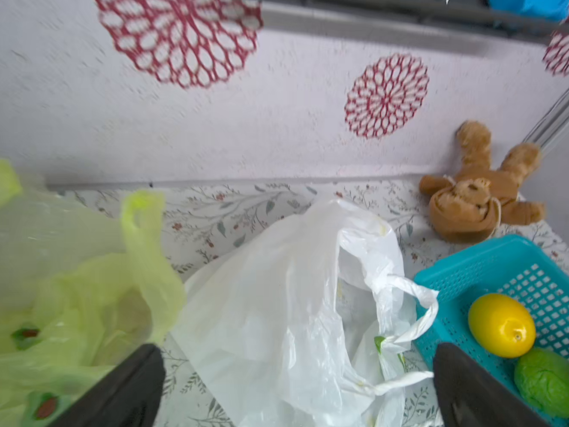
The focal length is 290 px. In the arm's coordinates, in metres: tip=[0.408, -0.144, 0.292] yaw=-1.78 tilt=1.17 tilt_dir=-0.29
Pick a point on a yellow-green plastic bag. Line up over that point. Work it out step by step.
Yellow-green plastic bag: at (48, 286)
Going straight down, the gripper lands at: (255, 421)
Gap right in the picture ~ -0.216 m
Gap up in the picture ~ 0.093 m
Picture right, in the arm's axes = (cos(yaw), sin(yaw)) = (cos(-1.78), sin(-1.78)) = (-0.208, -0.978)
Picture up, in the arm's axes = (-sin(yaw), cos(yaw)) = (0.978, -0.208)
Move = gap right * picture right + gap up * picture up = -0.216 * (-0.208, -0.978) + 0.093 * (0.978, -0.208) = (0.136, 0.192) m
Target = tip + move = (0.408, -0.144) + (0.136, 0.192) = (0.544, 0.048) m
Length of the move = sqrt(0.136**2 + 0.192**2) = 0.235 m
Lined up to begin with (within 0.02 m)? 0.235 >= 0.02, so no
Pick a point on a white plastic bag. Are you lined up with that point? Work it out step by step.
White plastic bag: at (323, 316)
Going straight down, the gripper lands at: (255, 421)
Gap right in the picture ~ 0.045 m
Gap up in the picture ~ 0.064 m
Picture right, in the arm's axes = (cos(yaw), sin(yaw)) = (cos(-1.78), sin(-1.78)) = (-0.208, -0.978)
Picture up, in the arm's axes = (-sin(yaw), cos(yaw)) = (0.978, -0.208)
Move = gap right * picture right + gap up * picture up = 0.045 * (-0.208, -0.978) + 0.064 * (0.978, -0.208) = (0.053, -0.057) m
Target = tip + move = (0.408, -0.144) + (0.053, -0.057) = (0.461, -0.201) m
Length of the move = sqrt(0.053**2 + (-0.057)**2) = 0.078 m
Lined up (within 0.02 m)? 0.078 >= 0.02, so no
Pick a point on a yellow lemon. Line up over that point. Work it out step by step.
Yellow lemon: at (500, 321)
Going straight down, the gripper lands at: (255, 421)
Gap right in the picture ~ 0.331 m
Gap up in the picture ~ 0.107 m
Picture right, in the arm's axes = (cos(yaw), sin(yaw)) = (cos(-1.78), sin(-1.78)) = (-0.208, -0.978)
Picture up, in the arm's axes = (-sin(yaw), cos(yaw)) = (0.978, -0.208)
Move = gap right * picture right + gap up * picture up = 0.331 * (-0.208, -0.978) + 0.107 * (0.978, -0.208) = (0.036, -0.346) m
Target = tip + move = (0.408, -0.144) + (0.036, -0.346) = (0.444, -0.490) m
Length of the move = sqrt(0.036**2 + (-0.346)**2) = 0.348 m
Lined up to begin with (within 0.02 m)? 0.348 >= 0.02, so no
